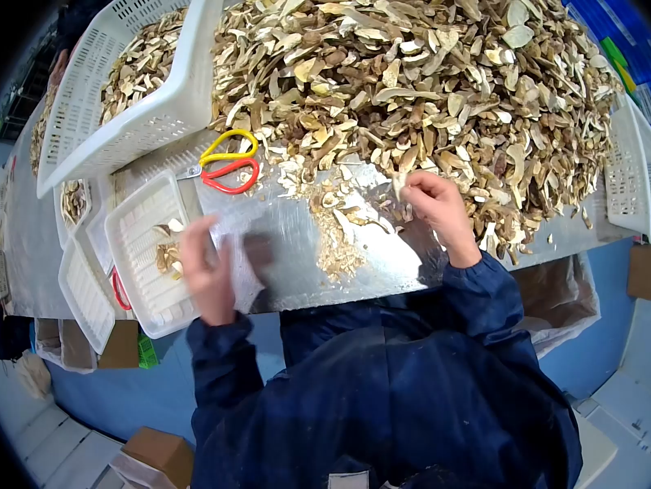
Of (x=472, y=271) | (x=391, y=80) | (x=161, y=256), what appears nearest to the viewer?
(x=391, y=80)

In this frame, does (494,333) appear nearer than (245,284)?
Yes

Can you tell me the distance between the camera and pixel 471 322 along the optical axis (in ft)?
1.000

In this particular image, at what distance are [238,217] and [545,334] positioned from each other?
787mm

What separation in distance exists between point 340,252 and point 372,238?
54 millimetres

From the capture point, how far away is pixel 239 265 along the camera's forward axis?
39.7 cm

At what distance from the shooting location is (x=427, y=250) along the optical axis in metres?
0.386

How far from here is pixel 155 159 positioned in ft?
1.279

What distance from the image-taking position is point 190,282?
0.923ft

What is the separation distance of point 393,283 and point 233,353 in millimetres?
265

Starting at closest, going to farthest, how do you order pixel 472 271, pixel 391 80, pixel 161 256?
pixel 391 80, pixel 472 271, pixel 161 256

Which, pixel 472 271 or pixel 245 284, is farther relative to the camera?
pixel 245 284

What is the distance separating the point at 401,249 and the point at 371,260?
0.052 meters

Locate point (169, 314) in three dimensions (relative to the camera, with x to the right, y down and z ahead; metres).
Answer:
(-0.310, 0.131, 0.409)

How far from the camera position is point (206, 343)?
0.896 feet

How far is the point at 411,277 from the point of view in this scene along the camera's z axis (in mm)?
388

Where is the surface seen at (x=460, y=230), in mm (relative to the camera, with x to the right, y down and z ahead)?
(167, -20, 281)

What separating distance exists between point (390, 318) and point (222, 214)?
0.339m

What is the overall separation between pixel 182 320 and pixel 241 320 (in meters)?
0.189

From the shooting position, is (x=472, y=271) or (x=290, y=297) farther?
(x=290, y=297)

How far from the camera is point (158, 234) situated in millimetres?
387

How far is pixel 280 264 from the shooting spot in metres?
0.396

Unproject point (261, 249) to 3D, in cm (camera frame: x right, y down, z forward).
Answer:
(-10.3, 0.7, 39.5)
